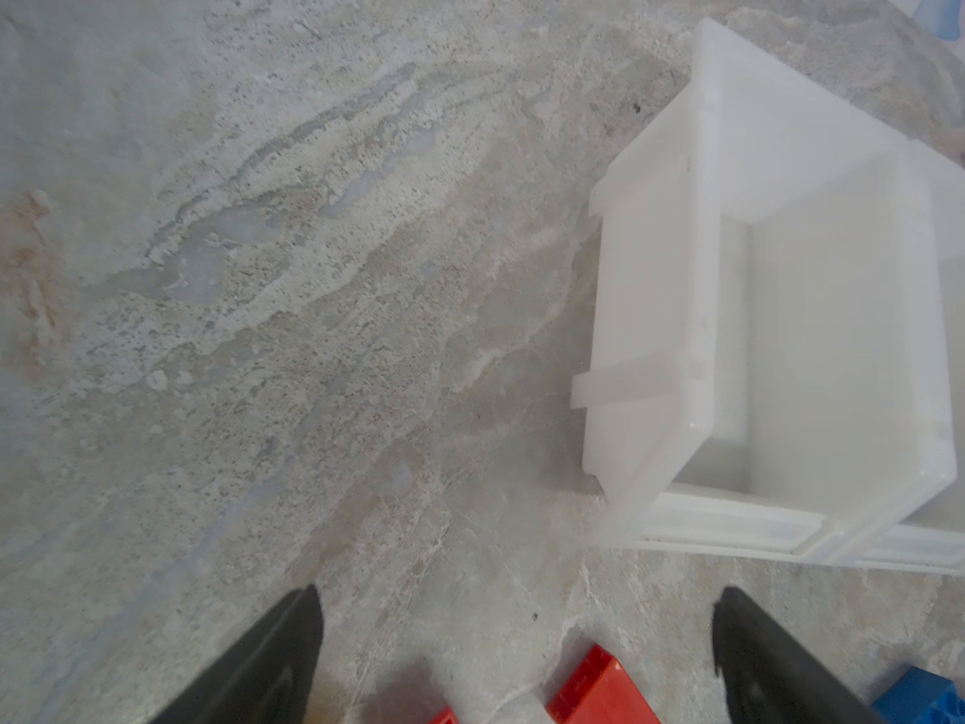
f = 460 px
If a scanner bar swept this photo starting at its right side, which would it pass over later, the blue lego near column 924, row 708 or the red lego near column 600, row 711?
The red lego
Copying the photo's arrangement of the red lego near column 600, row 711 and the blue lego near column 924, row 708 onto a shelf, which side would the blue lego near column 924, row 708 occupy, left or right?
Right
